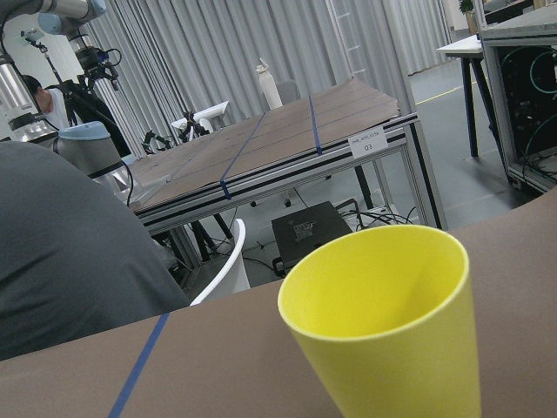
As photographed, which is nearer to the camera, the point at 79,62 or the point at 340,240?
the point at 340,240

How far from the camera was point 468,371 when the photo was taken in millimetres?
153

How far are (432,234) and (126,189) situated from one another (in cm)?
109.8

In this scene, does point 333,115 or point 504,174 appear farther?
point 504,174

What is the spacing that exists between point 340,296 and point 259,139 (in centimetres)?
119.5

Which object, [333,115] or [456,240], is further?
[333,115]

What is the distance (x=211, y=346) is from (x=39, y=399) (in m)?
0.156

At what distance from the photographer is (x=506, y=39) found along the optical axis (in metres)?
1.709

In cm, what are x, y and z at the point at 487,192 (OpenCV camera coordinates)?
(113.7, -9.7, 219.4)

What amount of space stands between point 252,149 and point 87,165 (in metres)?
0.467

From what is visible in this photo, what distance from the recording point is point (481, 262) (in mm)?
287

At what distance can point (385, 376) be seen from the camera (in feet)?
0.462

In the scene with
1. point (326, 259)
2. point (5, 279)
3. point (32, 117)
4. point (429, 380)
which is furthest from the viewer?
point (32, 117)

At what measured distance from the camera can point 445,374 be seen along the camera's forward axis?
14.4 centimetres

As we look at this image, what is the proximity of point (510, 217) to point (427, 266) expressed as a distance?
182 mm

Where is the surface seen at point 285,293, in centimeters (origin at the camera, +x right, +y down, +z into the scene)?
(0.3, 3.6, 17.5)

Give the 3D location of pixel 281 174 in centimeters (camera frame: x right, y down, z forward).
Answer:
(0.7, -8.5, 95.3)

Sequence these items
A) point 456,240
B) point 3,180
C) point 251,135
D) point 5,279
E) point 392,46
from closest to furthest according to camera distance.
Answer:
point 456,240 < point 5,279 < point 3,180 < point 392,46 < point 251,135

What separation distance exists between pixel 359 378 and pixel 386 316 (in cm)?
6.4

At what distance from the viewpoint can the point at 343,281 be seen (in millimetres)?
201

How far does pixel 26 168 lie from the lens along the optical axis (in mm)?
665

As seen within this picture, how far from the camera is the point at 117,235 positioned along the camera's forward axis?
73.3cm

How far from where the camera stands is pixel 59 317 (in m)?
0.587
